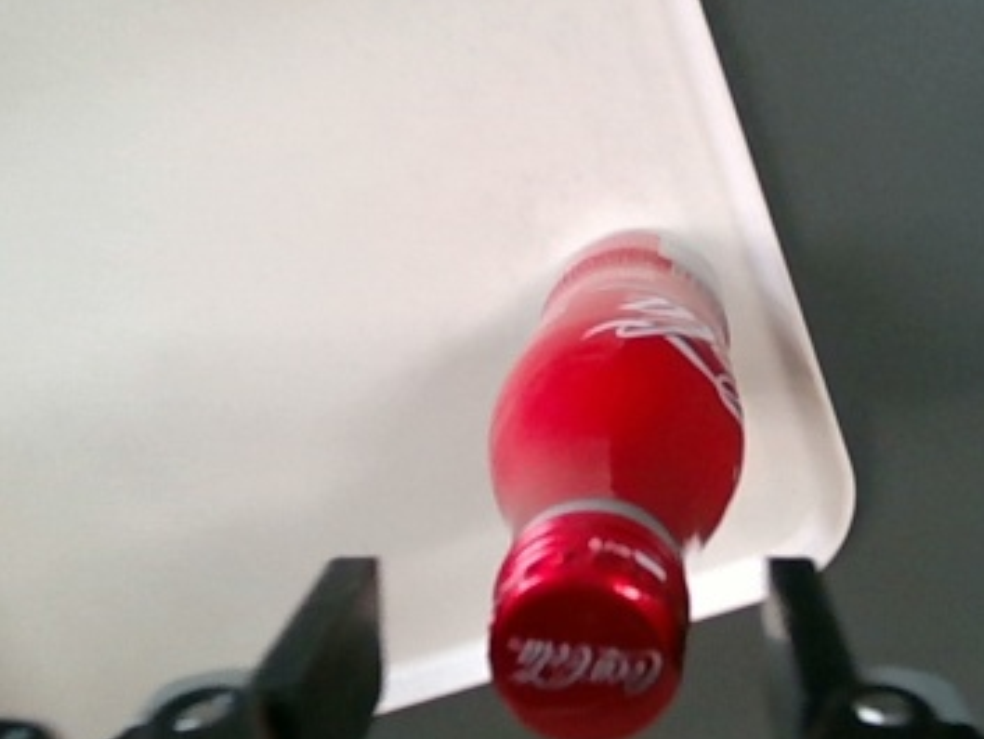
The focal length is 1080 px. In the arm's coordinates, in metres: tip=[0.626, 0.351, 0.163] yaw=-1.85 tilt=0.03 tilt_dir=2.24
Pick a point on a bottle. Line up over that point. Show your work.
Bottle: pixel (620, 422)
Spot straight below the gripper: (558, 607)
Offset right in the image ≈ 0.008 m
Offset up in the image ≈ 0.016 m
Image right, in the arm's axes = (cos(yaw), sin(yaw)) = (cos(-1.85), sin(-1.85)) = (-0.276, -0.961)
Image up, in the arm's axes = (-sin(yaw), cos(yaw)) = (0.961, -0.276)
Move = offset right * image right + offset up * image up = 0.008 * (-0.276, -0.961) + 0.016 * (0.961, -0.276) = (0.013, -0.012) m
New position = tip + move = (0.626, 0.351) + (0.013, -0.012) = (0.639, 0.339) m
Distance to move = sqrt(0.013^2 + (-0.012)^2) = 0.018 m
Lined up before moving (within 0.02 m)? 0.018 < 0.02, so yes
